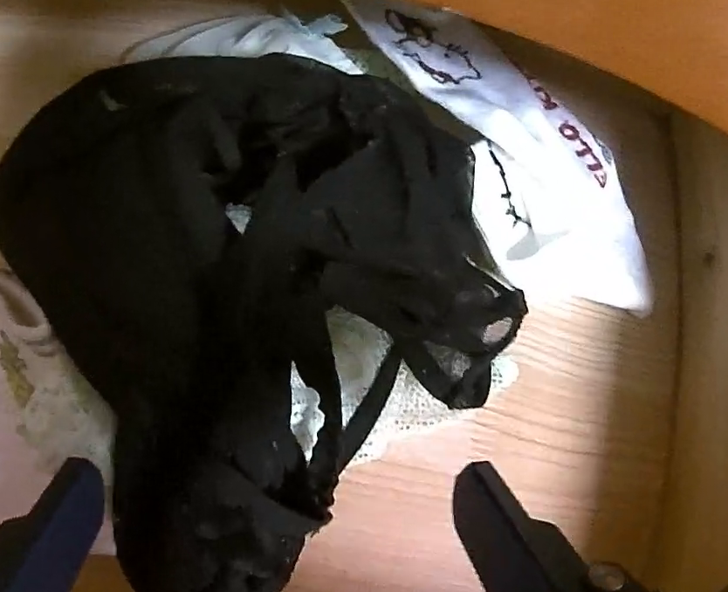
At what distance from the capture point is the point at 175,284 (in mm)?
107

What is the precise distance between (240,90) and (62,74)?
4.27 inches

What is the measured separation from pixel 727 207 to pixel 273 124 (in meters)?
0.171

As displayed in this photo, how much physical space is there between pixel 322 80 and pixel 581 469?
5.83 inches

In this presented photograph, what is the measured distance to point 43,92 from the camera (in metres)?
0.173

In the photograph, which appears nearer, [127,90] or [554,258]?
[127,90]

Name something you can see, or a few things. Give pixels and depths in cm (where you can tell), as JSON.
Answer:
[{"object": "black lace garment", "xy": [230, 280]}, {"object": "white cloth", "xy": [544, 158], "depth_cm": 16.7}]

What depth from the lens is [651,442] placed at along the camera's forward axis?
175 mm

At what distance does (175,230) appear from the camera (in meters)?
0.108

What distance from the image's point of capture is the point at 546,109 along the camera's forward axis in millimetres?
184

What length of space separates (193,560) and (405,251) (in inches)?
3.45

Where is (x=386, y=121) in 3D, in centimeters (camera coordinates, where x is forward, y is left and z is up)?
(13.6, -0.7, 4.6)

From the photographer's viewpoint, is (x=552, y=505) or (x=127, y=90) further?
(x=552, y=505)

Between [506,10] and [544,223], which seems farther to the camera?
[544,223]

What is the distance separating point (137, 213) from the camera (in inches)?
4.14

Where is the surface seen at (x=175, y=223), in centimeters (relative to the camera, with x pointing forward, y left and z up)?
(10.8, 3.9, 1.6)

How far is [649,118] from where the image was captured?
0.716 feet

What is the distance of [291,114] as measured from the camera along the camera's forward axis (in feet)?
0.415
